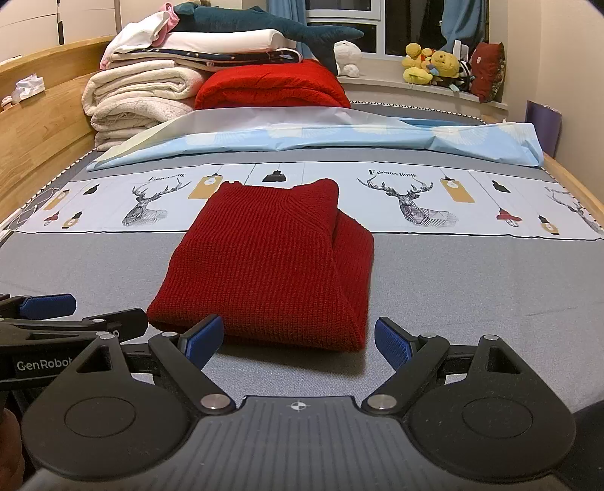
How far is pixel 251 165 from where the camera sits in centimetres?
75.1

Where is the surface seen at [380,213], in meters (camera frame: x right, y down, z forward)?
(0.158, -0.078, 0.542)

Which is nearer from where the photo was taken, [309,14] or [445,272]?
[445,272]

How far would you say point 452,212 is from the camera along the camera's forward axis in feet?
1.774

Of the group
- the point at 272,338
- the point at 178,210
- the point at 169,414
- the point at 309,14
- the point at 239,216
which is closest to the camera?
the point at 169,414

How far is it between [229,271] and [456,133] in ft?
3.166

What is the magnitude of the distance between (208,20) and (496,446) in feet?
4.655

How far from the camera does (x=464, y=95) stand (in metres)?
1.215

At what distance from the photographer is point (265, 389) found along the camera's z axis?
0.286m

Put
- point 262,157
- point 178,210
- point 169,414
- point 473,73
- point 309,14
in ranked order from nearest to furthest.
point 169,414
point 178,210
point 262,157
point 473,73
point 309,14

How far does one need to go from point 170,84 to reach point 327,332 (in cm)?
114.4

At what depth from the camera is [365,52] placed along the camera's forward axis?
71.98 inches

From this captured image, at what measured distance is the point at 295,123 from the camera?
948 millimetres

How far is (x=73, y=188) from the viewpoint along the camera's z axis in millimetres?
778

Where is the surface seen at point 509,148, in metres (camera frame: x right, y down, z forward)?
(0.783, -0.392, 0.790)

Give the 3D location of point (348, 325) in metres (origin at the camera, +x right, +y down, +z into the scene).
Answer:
(0.048, 0.072, 0.274)

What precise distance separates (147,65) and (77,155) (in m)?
0.565

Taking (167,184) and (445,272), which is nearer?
(445,272)

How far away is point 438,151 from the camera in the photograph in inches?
32.01

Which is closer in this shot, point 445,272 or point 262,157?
point 445,272

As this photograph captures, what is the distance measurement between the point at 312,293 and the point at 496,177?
0.751 meters

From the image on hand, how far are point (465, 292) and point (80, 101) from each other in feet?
5.385

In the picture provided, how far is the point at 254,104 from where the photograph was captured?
916 millimetres
